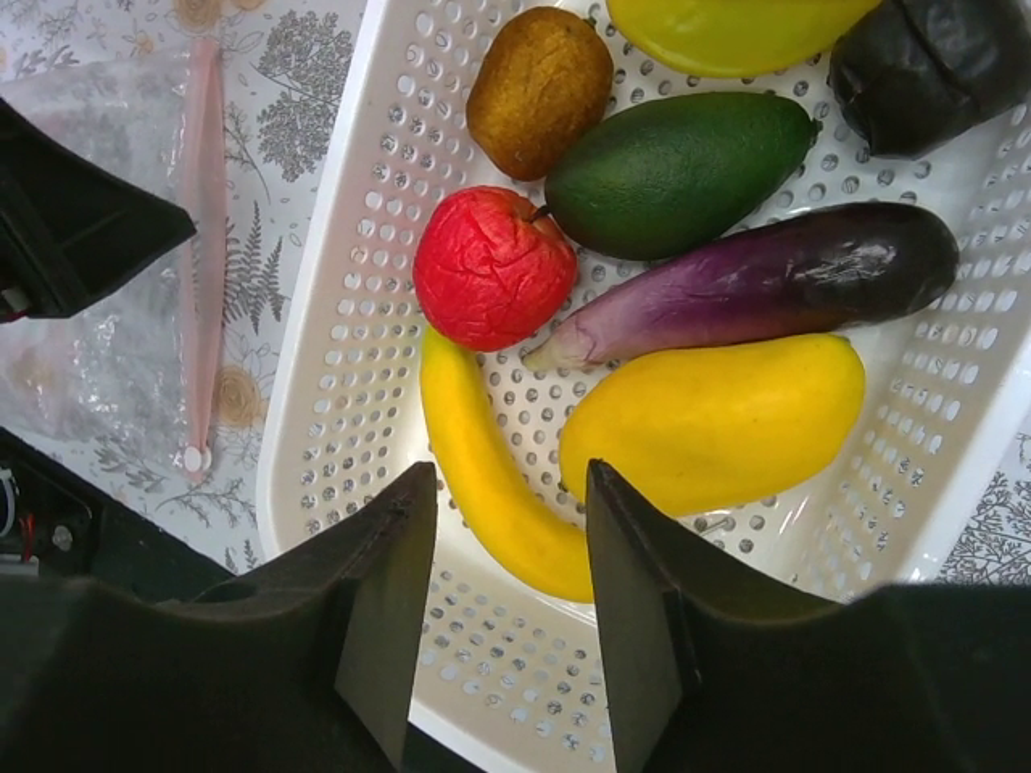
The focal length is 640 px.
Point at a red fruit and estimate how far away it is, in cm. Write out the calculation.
Location: (492, 272)
Edges: (431, 218), (545, 322)
Span in the image = √((545 − 431)² + (322 − 218)²) = 154 px
Physical span ≈ 6.2 cm
Depth = focal length × physical span / span in the image = 640 × 6.2 / 154 = 25.8 cm
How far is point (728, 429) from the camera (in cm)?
22.4
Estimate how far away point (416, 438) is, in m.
0.338
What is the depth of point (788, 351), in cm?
22.5
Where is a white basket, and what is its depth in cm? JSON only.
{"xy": [509, 691], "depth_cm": 27.4}
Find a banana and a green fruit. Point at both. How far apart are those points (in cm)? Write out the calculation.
Banana: pixel (542, 548), depth ≈ 28.2 cm
Green fruit: pixel (664, 176), depth ≈ 22.2 cm
Difference across the image ≈ 15.1 cm
Depth difference = 28.2 − 22.2 = 6.0 cm
Straight-line distance = √(difference across the image² + depth difference²) = √(15.1² + 6.0²) = 16.2 cm
